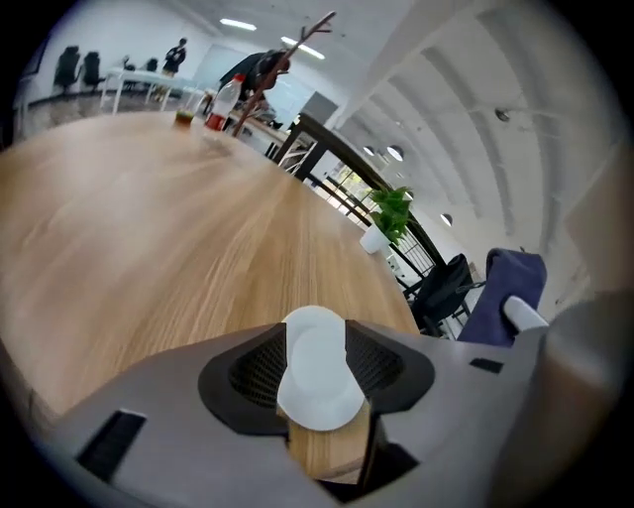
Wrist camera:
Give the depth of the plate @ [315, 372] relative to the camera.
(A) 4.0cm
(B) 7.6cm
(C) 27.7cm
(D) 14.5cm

D

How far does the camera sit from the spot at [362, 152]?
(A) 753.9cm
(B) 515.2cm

B

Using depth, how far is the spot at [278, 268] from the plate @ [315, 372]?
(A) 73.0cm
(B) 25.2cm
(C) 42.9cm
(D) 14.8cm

D

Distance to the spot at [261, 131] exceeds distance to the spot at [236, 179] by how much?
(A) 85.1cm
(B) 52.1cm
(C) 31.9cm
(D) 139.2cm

A

